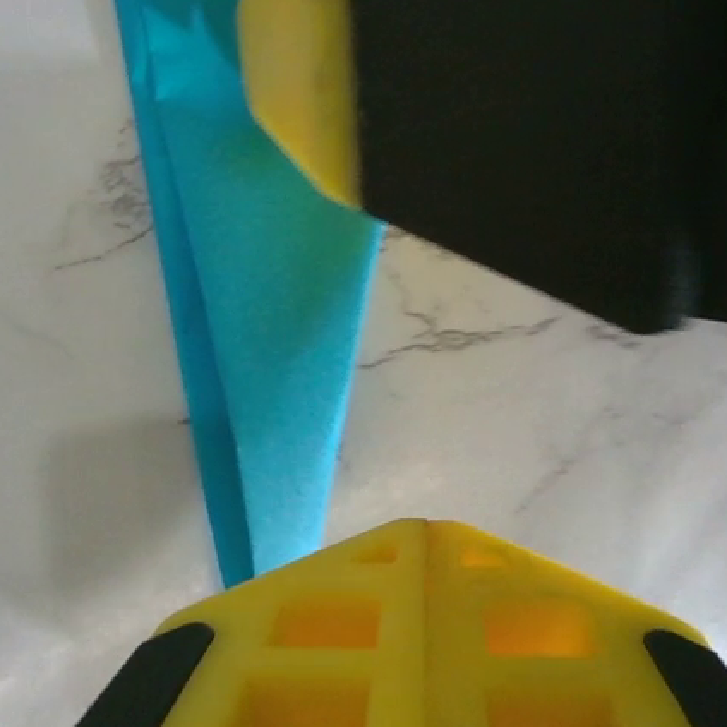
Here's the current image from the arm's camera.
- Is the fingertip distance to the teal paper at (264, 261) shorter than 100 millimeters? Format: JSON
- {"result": true}
